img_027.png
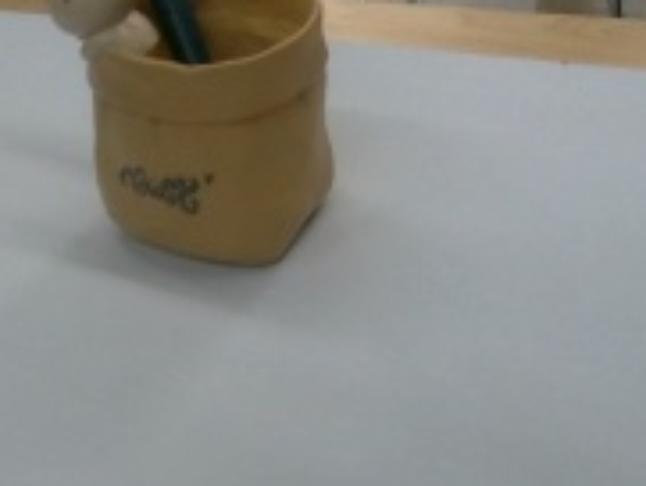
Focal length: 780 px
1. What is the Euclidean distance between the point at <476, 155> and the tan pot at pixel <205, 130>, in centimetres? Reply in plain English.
~12.3 cm
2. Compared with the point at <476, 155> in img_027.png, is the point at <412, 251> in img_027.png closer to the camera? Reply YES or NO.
YES
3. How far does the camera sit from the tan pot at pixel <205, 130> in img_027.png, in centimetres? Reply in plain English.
Approximately 23.8 cm.
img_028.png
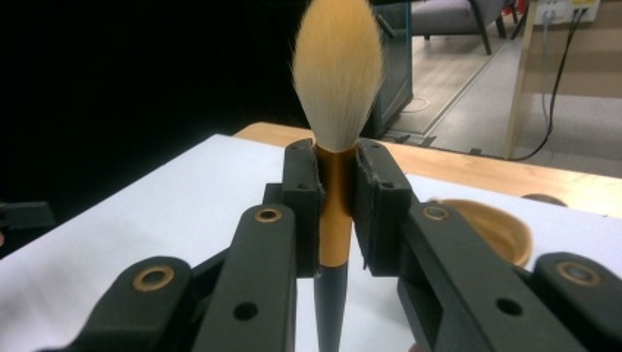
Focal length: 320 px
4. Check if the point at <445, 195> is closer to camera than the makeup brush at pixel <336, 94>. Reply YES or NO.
NO
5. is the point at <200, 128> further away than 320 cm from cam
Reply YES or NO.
NO
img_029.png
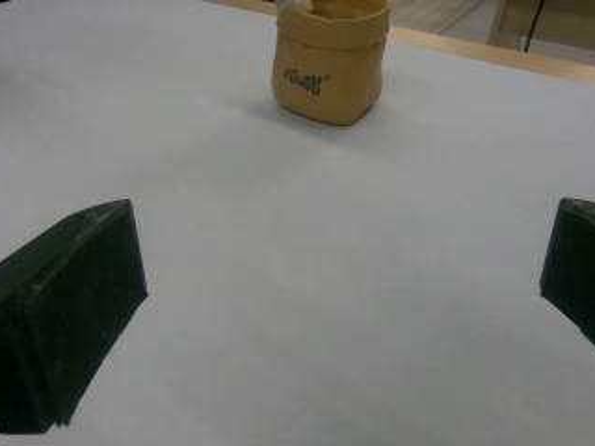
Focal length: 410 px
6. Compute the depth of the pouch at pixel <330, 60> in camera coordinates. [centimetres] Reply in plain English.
27.3 cm or so.
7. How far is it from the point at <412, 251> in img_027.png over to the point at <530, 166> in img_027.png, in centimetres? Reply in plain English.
Around 6.7 cm, point to point.
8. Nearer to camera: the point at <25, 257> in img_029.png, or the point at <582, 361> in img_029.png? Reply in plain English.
The point at <25, 257> in img_029.png is closer to the camera.
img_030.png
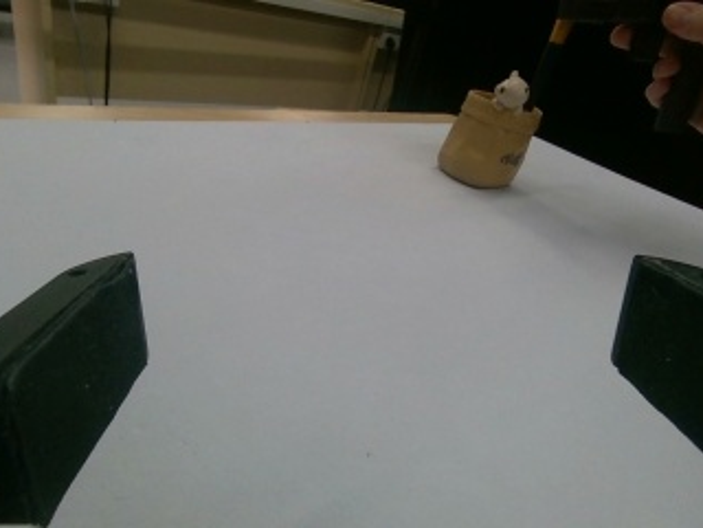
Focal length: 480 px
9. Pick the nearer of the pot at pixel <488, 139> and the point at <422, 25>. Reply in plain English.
The closer one is the pot at pixel <488, 139>.
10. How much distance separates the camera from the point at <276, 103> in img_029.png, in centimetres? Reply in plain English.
Estimated at 33.4 cm.
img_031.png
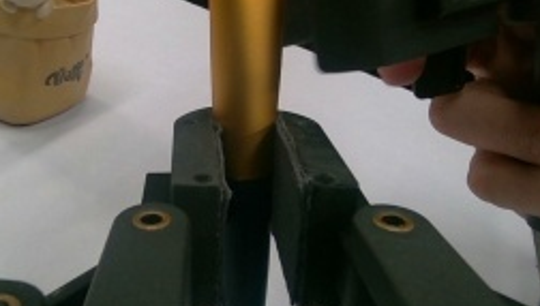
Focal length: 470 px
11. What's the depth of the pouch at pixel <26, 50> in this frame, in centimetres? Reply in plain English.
25.0 cm.
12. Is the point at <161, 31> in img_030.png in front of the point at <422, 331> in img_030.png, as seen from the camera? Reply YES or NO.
NO
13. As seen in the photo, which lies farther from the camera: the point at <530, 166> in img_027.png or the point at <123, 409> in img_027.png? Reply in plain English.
The point at <530, 166> in img_027.png is more distant.
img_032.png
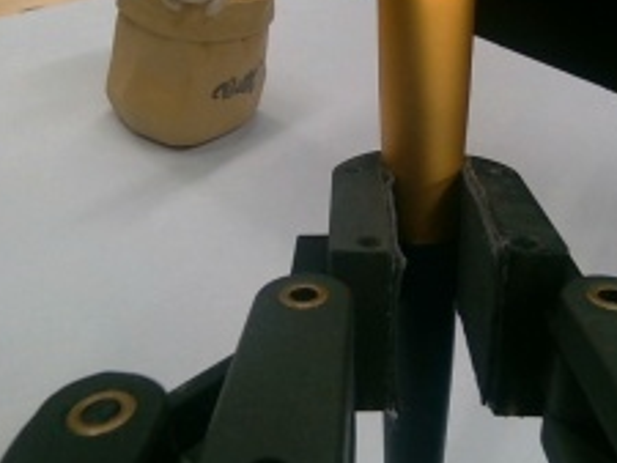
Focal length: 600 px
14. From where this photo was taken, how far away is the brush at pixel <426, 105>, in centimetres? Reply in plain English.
It's roughly 8.2 cm from the lens.
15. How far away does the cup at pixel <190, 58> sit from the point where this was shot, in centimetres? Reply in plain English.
28.6 cm.
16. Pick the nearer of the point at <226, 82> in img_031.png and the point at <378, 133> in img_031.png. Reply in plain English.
The point at <226, 82> in img_031.png, by the look of it.
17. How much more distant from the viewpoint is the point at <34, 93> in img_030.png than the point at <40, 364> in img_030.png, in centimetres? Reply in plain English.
Around 149.5 cm deeper.
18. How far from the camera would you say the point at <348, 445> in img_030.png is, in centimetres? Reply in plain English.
Around 17.8 cm.
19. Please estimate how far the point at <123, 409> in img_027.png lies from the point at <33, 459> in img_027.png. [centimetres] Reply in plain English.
2.9 cm or so.
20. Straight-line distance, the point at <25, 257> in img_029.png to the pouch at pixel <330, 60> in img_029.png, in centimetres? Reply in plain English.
That's roughly 24.5 cm.
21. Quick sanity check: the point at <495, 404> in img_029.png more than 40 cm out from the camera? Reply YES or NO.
NO
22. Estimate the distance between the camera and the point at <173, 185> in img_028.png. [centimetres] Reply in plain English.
Somewhere near 50.4 cm.
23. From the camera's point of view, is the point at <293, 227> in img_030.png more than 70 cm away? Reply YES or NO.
NO
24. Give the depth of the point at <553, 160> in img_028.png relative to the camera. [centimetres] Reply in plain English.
Estimated at 150.9 cm.
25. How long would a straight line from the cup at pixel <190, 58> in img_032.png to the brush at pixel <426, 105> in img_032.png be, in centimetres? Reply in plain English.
Approximately 22.6 cm.
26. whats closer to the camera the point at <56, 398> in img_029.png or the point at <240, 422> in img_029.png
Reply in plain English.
The point at <56, 398> in img_029.png, by the look of it.
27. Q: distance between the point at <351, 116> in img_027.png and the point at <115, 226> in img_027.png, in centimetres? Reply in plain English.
~11.9 cm
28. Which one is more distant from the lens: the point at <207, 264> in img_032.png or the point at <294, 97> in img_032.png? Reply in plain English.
The point at <294, 97> in img_032.png, I'd say.
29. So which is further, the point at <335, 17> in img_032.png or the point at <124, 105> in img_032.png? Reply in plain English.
The point at <335, 17> in img_032.png is further away.
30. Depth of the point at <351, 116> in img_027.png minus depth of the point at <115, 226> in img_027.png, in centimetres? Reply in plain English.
Close to 5.5 cm.
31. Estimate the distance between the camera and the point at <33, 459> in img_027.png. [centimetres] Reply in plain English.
20.8 cm.
